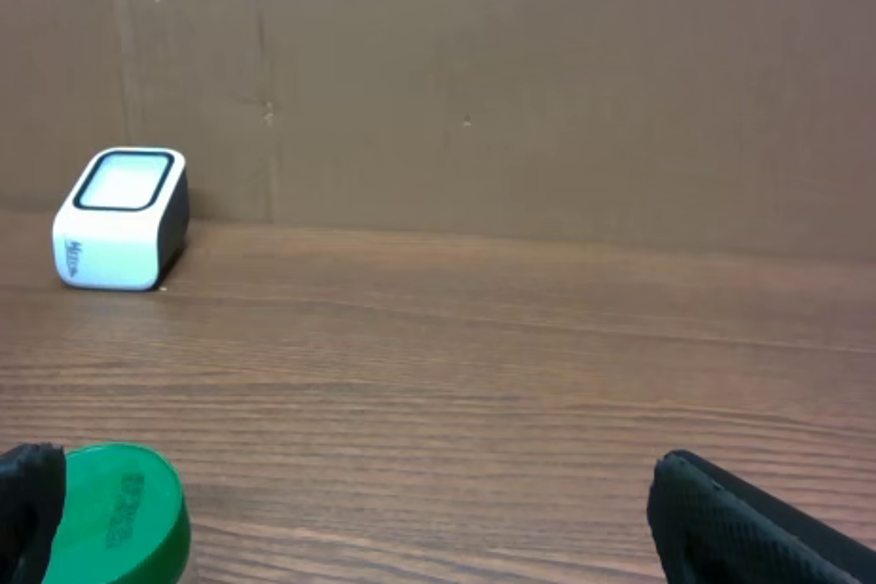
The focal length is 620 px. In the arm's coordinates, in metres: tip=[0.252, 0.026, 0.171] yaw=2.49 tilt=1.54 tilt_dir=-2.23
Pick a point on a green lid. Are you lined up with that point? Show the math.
Green lid: at (122, 543)
Going straight down, the gripper lands: below the image
Error right in the image ≈ -0.067 m
Error up in the image ≈ 0.051 m
Image right, in the arm's axes = (cos(yaw), sin(yaw)) = (cos(2.49), sin(2.49)) = (-0.795, 0.606)
Image up, in the arm's axes = (-sin(yaw), cos(yaw)) = (-0.606, -0.795)
Move = error right × image right + error up × image up = -0.067 × (-0.795, 0.606) + 0.051 × (-0.606, -0.795) = (0.022, -0.081) m
Target = tip + move = (0.252, 0.026) + (0.022, -0.081) = (0.274, -0.055) m
Length of the move = √(0.022² + (-0.081)²) = 0.084 m
Lined up (within 0.02 m)? 0.084 ≥ 0.02, so no
